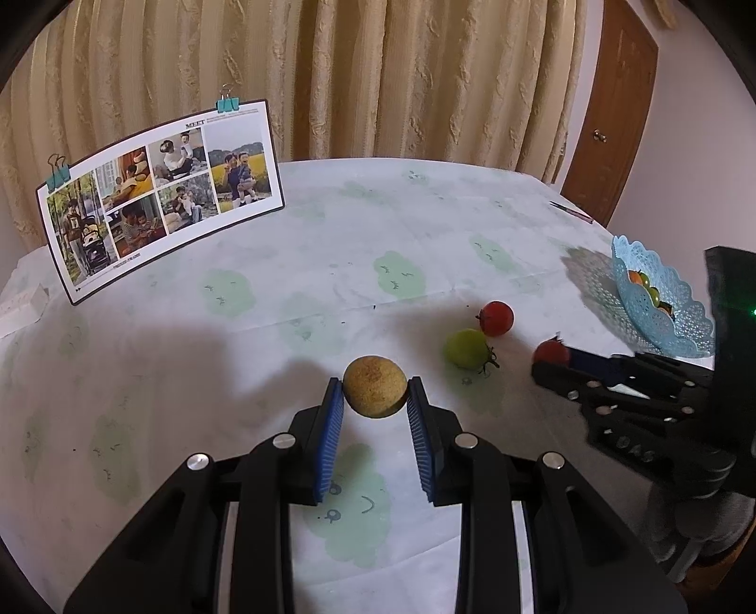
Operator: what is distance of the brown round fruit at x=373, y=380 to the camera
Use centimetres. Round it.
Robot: 11
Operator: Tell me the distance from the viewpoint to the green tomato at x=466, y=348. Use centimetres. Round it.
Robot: 18
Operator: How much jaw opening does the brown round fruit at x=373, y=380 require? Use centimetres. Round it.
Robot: 3
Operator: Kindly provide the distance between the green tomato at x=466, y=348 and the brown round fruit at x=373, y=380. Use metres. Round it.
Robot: 0.09
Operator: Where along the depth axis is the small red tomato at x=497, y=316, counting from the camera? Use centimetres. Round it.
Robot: 21
